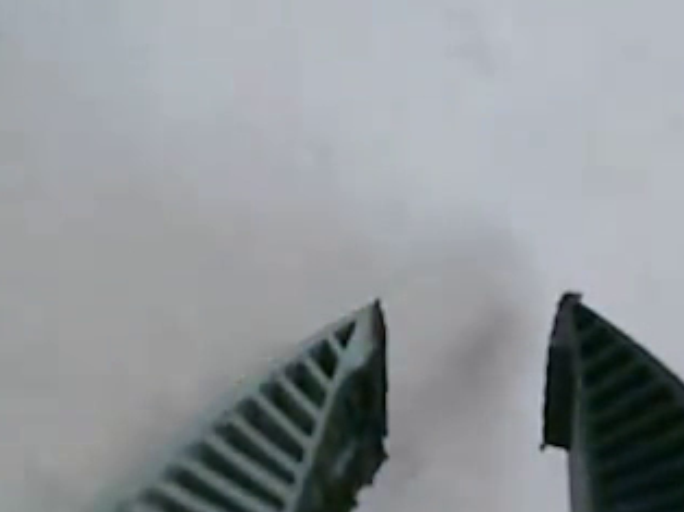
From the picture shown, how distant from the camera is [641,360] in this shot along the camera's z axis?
0.109 meters

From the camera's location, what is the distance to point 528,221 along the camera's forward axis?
0.436ft

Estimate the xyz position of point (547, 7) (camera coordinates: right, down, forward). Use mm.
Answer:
(28, -34, 132)

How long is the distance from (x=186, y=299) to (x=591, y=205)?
57 mm

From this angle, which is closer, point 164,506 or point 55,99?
point 164,506

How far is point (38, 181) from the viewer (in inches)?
5.58

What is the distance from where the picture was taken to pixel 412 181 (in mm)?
135

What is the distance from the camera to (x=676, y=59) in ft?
0.427

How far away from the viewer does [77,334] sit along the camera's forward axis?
14.1cm

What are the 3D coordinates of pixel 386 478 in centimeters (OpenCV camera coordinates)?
(0.6, 3.0, 13.6)

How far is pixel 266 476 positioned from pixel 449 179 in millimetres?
53

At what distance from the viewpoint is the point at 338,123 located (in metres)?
0.136

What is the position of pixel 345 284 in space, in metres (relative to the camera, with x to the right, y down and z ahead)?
(0.000, 0.004, 0.136)

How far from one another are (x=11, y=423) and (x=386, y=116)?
6.6cm

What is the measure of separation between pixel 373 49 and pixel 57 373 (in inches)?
2.45

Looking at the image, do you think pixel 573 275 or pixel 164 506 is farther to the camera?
pixel 573 275

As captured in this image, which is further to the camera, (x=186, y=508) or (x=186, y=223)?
(x=186, y=223)

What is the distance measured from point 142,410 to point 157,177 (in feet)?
0.105

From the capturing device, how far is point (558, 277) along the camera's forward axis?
0.435ft

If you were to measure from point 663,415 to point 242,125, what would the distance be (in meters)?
0.069

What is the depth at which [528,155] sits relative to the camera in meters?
0.133
